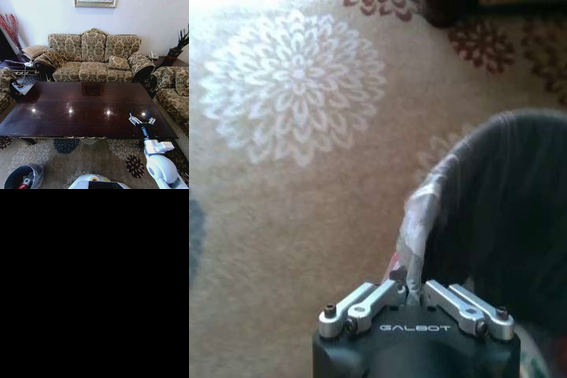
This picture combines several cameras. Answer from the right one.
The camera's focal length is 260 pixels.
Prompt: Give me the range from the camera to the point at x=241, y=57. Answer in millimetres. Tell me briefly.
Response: 674 mm from the camera.

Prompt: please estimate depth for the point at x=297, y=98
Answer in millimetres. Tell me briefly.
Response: I'd say 593 mm.

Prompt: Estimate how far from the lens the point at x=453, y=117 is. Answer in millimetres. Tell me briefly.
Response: It's about 624 mm away.

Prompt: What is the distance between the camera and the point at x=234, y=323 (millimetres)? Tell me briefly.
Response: Close to 391 mm.

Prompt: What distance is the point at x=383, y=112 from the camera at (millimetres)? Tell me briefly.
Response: 605 mm or so.

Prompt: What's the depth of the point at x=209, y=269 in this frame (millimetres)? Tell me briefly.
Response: Roughly 461 mm from the viewpoint.

